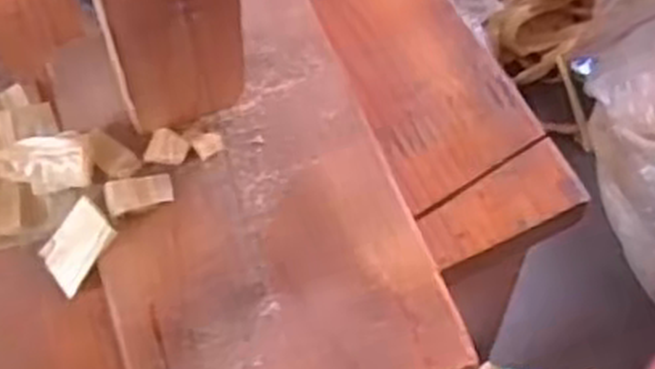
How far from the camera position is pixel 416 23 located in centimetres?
35.3

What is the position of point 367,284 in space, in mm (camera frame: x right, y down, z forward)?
(13, 32, 295)

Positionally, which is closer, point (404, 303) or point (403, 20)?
point (404, 303)

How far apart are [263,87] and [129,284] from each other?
8.4cm

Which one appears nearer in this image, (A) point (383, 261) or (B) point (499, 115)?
(A) point (383, 261)

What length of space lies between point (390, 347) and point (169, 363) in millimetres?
68

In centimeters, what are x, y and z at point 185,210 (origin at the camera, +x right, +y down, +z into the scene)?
(-4.7, 0.9, 31.0)

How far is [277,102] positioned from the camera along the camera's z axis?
32.7 centimetres

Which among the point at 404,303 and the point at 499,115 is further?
the point at 499,115

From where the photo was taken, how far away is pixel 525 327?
75.9 cm

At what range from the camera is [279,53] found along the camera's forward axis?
0.336 m

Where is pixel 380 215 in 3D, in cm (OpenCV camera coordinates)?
(1.8, 1.0, 30.6)

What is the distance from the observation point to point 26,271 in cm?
31.5

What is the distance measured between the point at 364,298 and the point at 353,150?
0.054 metres

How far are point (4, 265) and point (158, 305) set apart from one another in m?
0.061

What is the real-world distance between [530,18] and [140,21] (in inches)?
24.02

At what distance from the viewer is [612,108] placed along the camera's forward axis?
65.1 cm

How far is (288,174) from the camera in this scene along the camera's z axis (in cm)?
31.4

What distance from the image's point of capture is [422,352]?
11.17 inches

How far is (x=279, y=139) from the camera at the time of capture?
12.58 inches

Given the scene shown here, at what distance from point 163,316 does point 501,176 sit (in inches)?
4.87
